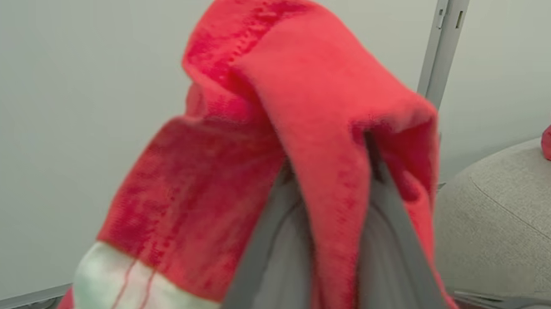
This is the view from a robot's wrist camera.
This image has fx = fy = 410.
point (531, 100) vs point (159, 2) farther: point (531, 100)
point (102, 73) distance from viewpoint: 511 millimetres
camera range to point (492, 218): 481 millimetres
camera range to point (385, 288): 65 millimetres
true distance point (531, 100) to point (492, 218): 615 millimetres
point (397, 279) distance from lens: 66 millimetres
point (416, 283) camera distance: 64 millimetres
